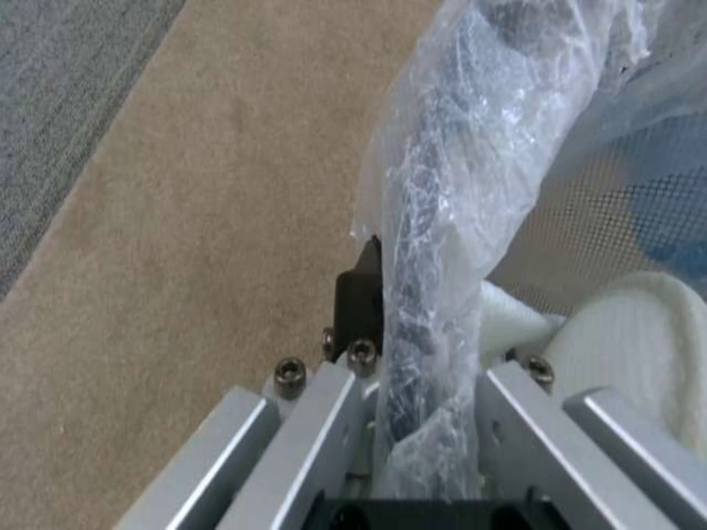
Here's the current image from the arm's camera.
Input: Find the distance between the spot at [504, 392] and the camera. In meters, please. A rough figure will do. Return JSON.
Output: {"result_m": 0.08}
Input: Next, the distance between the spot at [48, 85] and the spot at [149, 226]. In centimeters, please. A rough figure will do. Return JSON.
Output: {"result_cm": 24}
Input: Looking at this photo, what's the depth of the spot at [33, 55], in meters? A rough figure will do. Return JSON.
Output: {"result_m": 0.52}
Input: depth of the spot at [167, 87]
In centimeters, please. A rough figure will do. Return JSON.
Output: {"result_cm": 52}
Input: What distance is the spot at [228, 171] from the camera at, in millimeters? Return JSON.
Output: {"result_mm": 486}
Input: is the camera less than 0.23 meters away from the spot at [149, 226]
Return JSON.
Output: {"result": false}
